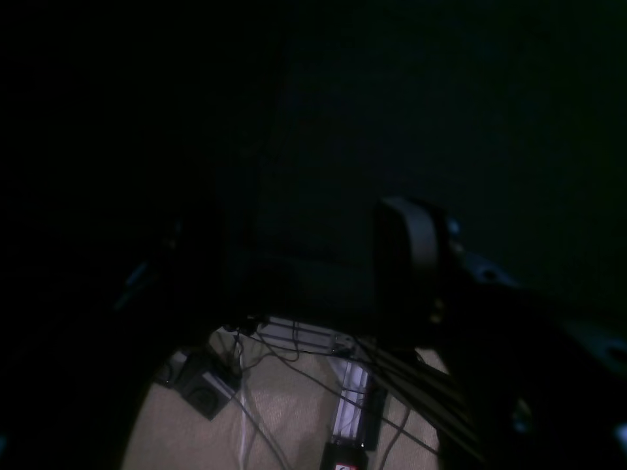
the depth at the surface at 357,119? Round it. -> About 0.18 meters.
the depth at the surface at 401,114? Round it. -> About 0.18 meters.
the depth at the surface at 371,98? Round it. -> About 0.18 meters.
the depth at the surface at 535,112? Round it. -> About 0.20 meters.
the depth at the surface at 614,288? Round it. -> About 0.19 meters.
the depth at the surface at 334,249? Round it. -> About 0.17 meters.
